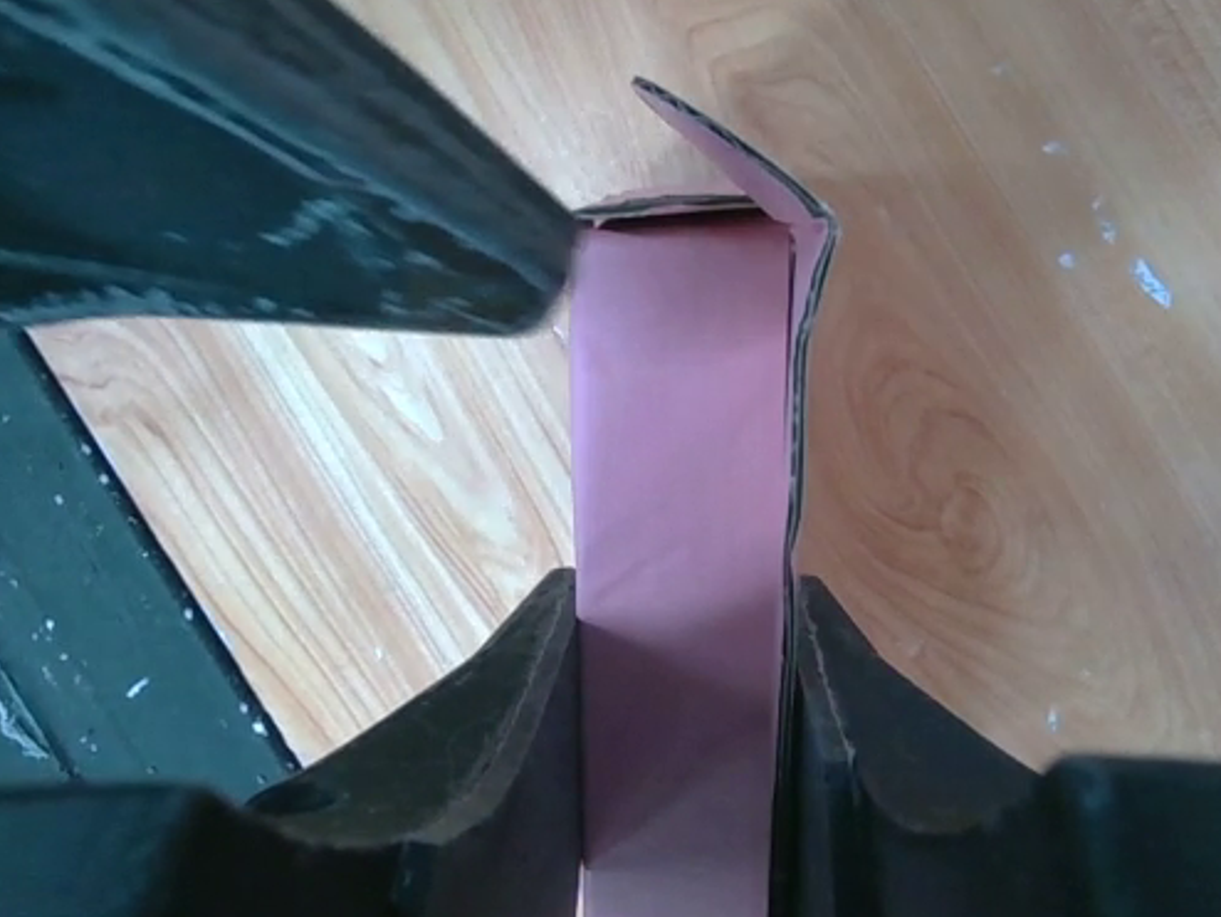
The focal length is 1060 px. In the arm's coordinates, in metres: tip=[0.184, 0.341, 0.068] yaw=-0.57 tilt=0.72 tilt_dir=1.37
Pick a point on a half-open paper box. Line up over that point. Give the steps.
Half-open paper box: pixel (700, 268)
Going straight down, the gripper lands at: (738, 508)
Error right in the image ≈ 0.019 m, after correcting for the viewing angle (in raw pixels, the point is left of the landing spot)
Error up in the image ≈ 0.046 m
Image right, in the arm's axes = (cos(yaw), sin(yaw)) = (cos(-0.57), sin(-0.57)) = (0.842, -0.540)
Image up, in the arm's axes = (-sin(yaw), cos(yaw)) = (0.540, 0.842)
Move = error right · image right + error up · image up = 0.019 · (0.842, -0.540) + 0.046 · (0.540, 0.842) = (0.041, 0.028) m
Goal = tip + move = (0.184, 0.341) + (0.041, 0.028) = (0.225, 0.369) m
Distance to move = √(0.041² + 0.028²) = 0.050 m
Lined up before the move (within 0.02 m)? 0.050 ≥ 0.02, so no
